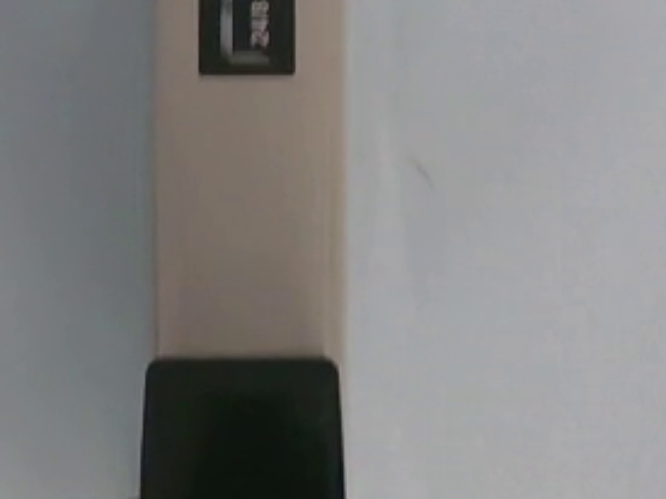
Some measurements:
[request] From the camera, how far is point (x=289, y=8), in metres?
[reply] About 0.120 metres.
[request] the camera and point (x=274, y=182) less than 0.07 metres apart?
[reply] No
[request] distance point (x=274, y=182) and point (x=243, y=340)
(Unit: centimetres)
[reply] Just about 2.0 centimetres.
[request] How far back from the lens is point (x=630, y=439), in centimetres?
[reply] Point (x=630, y=439) sits about 17.7 centimetres away.
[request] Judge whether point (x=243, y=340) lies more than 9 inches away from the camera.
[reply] No
